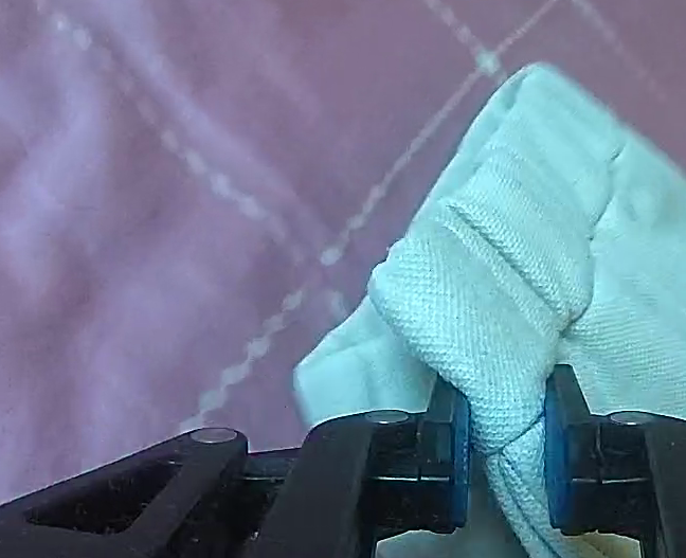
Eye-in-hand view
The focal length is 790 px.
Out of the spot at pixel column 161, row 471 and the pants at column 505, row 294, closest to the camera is the spot at pixel column 161, row 471.
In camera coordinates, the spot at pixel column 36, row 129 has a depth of 0.169 m.
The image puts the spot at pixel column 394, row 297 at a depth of 0.151 m.
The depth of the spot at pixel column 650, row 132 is 0.365 m.
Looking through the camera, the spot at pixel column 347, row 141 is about 0.225 m away.
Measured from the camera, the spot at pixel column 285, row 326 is 0.181 m away.
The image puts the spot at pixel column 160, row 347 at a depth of 0.161 m.
